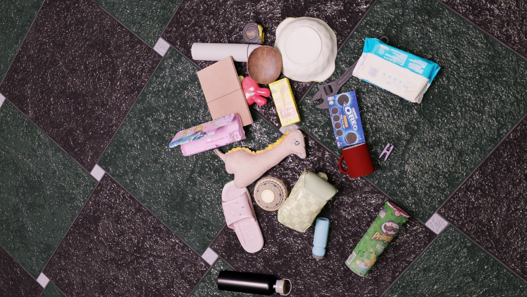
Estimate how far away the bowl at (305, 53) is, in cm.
108.9
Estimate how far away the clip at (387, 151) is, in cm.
107.6
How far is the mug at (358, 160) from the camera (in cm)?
108.0
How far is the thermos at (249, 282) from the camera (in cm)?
118.8
